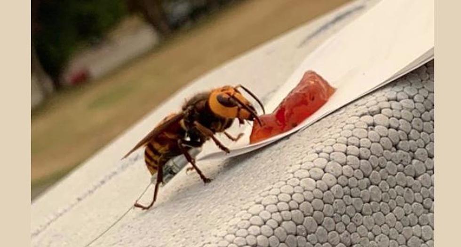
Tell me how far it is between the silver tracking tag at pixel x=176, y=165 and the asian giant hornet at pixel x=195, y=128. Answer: 1.4 cm
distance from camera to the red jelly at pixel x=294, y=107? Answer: 27.3 cm
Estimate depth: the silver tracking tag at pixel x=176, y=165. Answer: 29.9 cm
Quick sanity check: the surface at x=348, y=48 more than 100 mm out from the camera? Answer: yes
